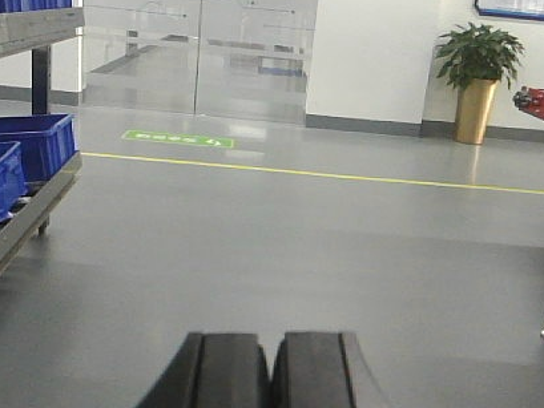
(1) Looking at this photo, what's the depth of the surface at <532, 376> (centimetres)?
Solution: about 192.8 cm
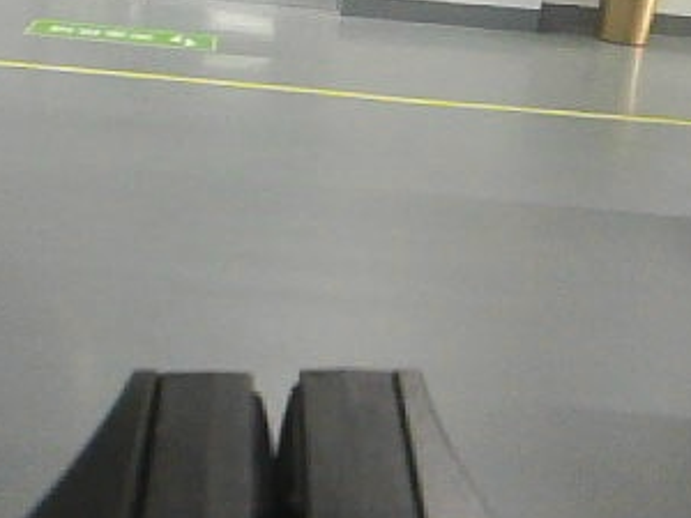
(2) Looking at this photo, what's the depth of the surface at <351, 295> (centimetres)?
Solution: about 236.9 cm
